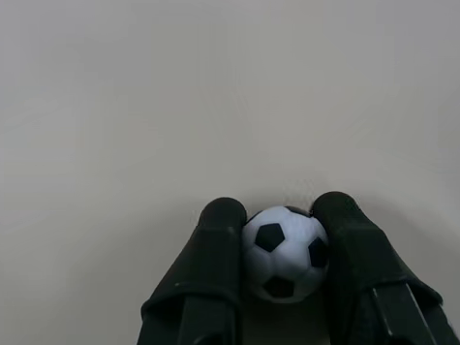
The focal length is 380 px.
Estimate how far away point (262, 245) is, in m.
0.08
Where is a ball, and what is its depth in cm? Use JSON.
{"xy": [286, 251], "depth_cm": 7.6}
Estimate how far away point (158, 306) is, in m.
0.06
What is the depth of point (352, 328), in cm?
6.5
